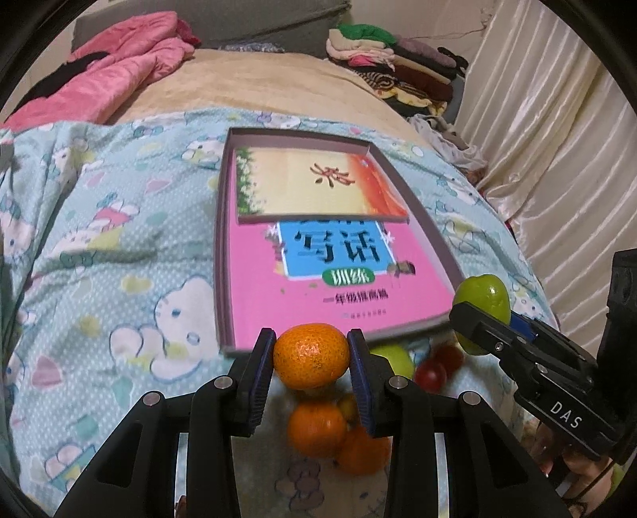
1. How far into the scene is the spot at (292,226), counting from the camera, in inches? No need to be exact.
10 in from the camera.
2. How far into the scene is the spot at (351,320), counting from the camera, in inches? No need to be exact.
8 in from the camera.
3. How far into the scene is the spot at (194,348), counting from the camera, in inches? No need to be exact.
6 in from the camera.
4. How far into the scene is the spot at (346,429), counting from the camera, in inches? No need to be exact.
6 in from the camera.
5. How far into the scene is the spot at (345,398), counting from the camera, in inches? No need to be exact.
6 in from the camera.
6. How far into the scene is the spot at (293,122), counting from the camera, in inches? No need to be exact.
15 in from the camera.
